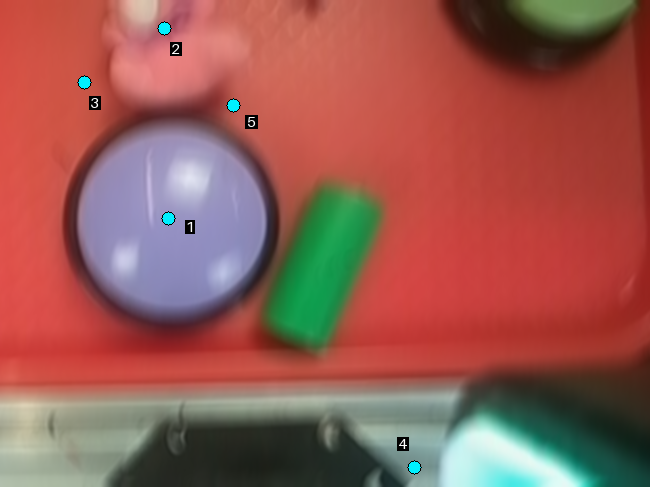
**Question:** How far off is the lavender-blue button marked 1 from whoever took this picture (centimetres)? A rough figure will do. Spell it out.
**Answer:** Twenty-four centimetres

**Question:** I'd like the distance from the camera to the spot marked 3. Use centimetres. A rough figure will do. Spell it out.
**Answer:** Twenty-seven centimetres

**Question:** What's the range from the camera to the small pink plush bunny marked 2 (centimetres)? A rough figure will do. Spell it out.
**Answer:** Twenty-five centimetres

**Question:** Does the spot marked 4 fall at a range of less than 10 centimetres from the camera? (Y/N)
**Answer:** N

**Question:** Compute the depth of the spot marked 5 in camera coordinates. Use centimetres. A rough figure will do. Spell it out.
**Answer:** Twenty-nine centimetres

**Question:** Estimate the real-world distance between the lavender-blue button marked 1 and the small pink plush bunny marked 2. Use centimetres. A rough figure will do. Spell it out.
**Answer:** Seven centimetres

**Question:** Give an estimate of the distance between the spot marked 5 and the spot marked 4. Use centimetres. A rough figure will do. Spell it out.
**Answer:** Seventeen centimetres

